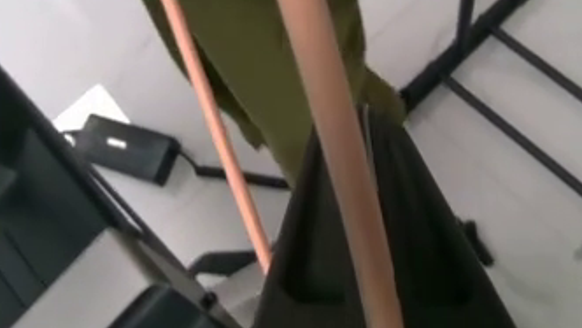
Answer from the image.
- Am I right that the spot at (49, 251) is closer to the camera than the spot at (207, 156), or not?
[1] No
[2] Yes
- 2
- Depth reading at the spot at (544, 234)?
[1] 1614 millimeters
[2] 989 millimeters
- 2
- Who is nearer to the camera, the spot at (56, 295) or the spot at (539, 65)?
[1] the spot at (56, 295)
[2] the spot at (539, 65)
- 1
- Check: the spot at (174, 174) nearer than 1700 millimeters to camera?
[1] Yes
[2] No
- 1
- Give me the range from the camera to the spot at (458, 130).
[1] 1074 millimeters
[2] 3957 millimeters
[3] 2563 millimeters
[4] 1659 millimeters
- 1
